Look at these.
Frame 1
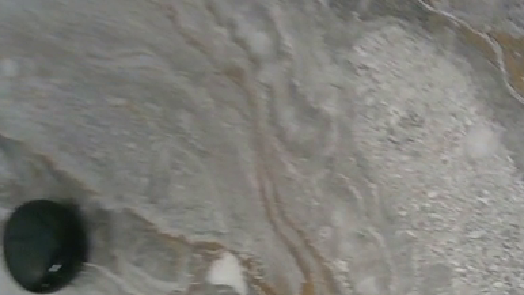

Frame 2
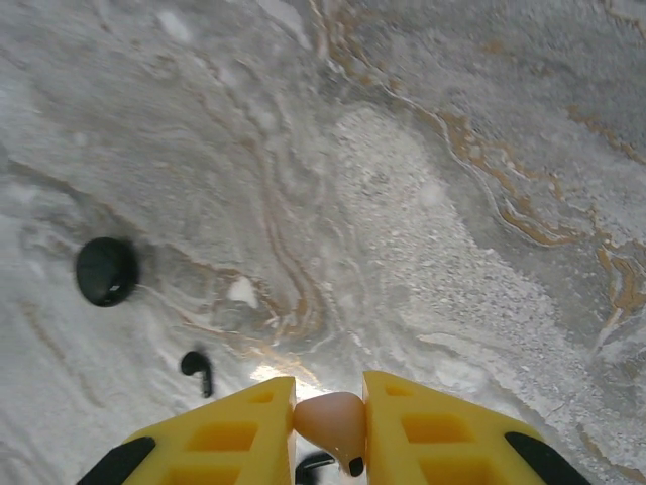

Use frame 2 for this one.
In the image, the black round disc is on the left.
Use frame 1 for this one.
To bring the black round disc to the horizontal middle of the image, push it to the right.
